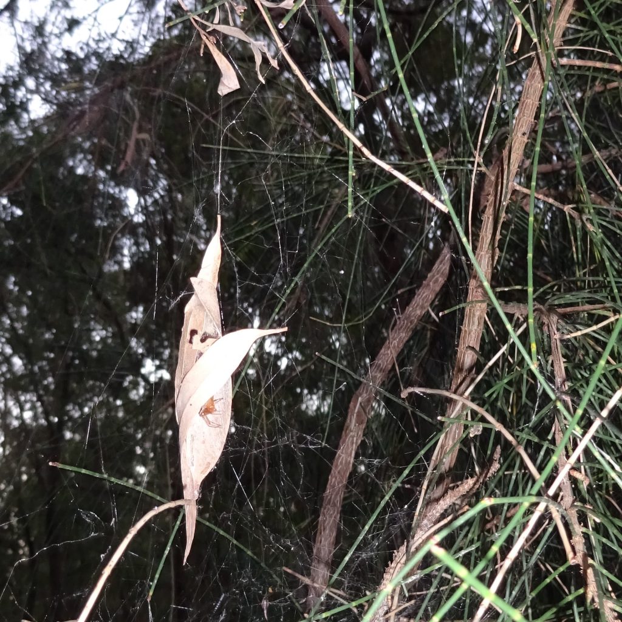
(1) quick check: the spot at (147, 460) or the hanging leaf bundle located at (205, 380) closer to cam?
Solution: the hanging leaf bundle located at (205, 380)
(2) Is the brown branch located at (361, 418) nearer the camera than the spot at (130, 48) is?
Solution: yes
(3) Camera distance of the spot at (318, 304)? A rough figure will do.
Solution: approximately 496 mm
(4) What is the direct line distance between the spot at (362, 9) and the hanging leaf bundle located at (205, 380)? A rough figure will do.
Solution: approximately 322 mm
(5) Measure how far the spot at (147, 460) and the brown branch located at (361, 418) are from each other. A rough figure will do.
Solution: approximately 199 mm
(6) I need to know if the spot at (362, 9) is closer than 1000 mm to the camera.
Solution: yes
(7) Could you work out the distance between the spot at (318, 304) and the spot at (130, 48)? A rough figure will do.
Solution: approximately 215 mm
